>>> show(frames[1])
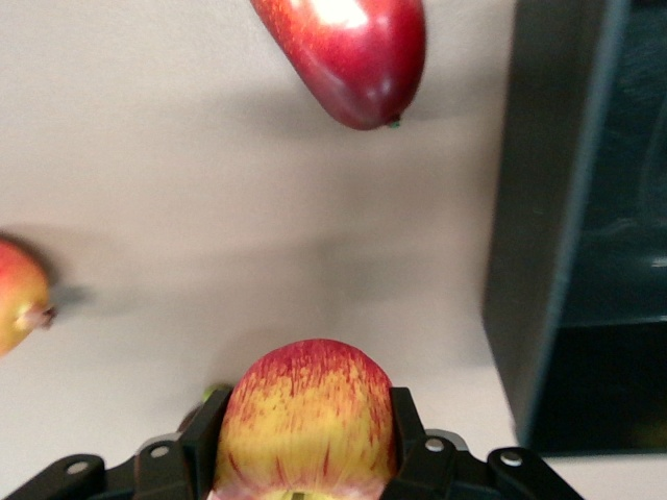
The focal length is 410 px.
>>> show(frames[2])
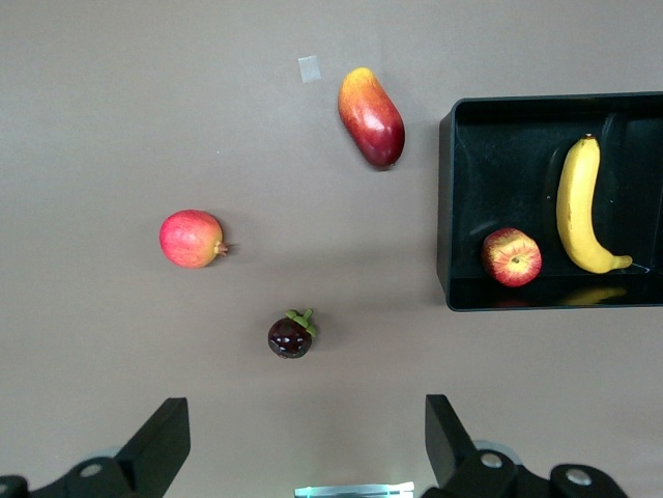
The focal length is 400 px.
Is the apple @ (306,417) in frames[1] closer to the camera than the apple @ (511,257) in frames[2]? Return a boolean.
true
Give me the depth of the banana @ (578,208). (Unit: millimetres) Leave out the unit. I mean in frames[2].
508
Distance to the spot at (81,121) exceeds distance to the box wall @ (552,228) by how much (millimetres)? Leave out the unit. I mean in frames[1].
64
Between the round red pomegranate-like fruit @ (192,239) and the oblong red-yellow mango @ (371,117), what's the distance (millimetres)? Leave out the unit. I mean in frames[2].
264
